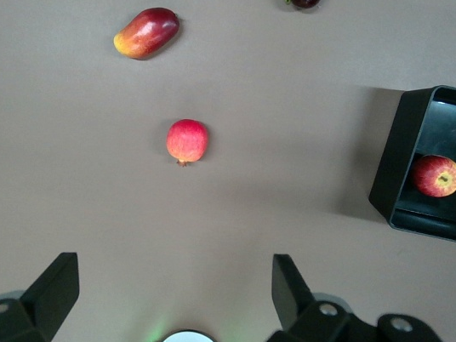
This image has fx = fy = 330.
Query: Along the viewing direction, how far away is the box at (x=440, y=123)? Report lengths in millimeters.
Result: 608 millimeters
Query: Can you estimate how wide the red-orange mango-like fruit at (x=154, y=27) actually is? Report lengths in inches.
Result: 2.7 inches
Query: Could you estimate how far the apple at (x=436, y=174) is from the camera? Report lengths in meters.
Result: 0.561 meters
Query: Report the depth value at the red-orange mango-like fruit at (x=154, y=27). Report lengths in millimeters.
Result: 565 millimeters
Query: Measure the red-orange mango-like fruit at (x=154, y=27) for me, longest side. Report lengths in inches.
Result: 4.5 inches
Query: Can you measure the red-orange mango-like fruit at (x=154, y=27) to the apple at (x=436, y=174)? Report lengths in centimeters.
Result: 54.6 centimeters
